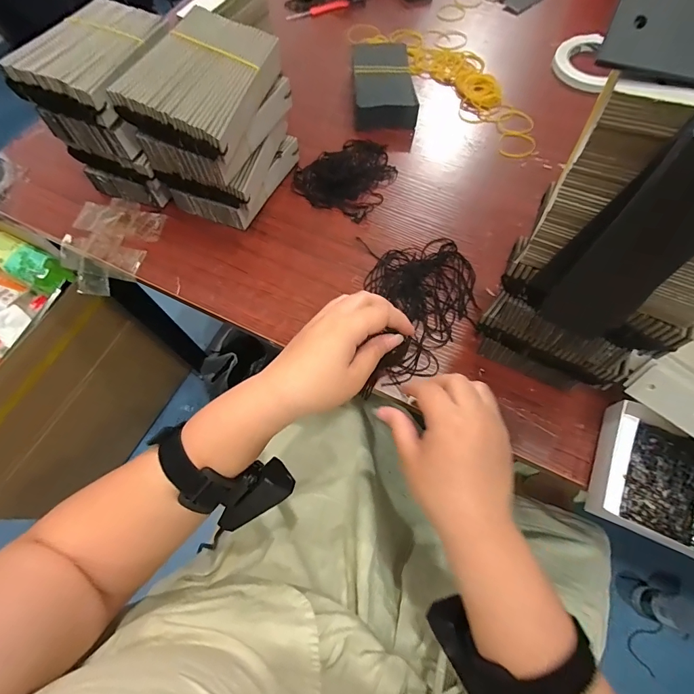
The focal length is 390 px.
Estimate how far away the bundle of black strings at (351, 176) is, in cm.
47.5
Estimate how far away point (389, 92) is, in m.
0.499
